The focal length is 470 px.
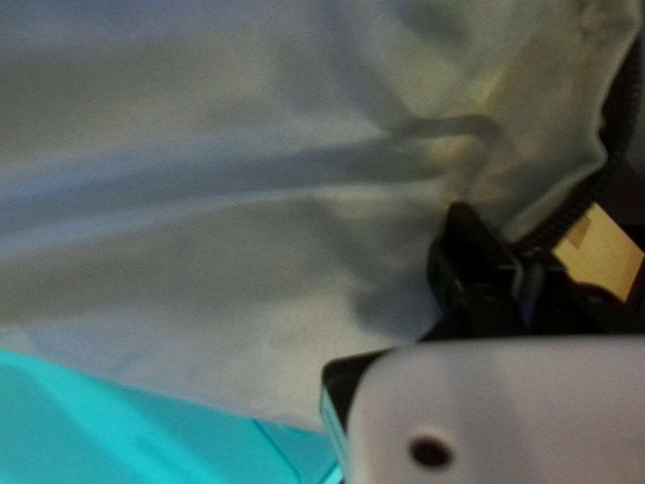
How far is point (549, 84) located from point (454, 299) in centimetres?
9.8

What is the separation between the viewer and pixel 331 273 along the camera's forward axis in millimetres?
174

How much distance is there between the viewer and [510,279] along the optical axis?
0.394 ft

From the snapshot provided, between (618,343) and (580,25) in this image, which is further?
(580,25)

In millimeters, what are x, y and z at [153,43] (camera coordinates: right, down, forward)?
(-54, -64, 147)

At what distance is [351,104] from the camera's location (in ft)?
0.565

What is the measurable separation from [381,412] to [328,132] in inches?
4.68

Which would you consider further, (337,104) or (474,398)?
(337,104)

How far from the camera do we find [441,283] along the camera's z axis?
14.2 cm

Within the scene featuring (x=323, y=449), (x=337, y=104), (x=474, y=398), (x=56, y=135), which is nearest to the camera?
(x=474, y=398)

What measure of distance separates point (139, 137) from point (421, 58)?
0.105m

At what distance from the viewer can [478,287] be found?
119mm

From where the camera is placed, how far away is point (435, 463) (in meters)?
0.066

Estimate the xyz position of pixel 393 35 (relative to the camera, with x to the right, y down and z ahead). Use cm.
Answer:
(2.6, -7.5, 17.1)

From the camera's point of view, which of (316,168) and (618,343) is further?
(316,168)

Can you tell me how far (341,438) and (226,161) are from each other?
0.341ft

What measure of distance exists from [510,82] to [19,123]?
0.170 metres

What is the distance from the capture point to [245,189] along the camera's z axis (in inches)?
6.47

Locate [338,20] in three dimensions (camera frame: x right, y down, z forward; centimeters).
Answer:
(0.6, -7.8, 16.4)

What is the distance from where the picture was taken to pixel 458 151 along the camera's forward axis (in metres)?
0.180

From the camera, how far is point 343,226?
0.572 feet

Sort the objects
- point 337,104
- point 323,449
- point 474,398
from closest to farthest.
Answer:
point 474,398 < point 337,104 < point 323,449
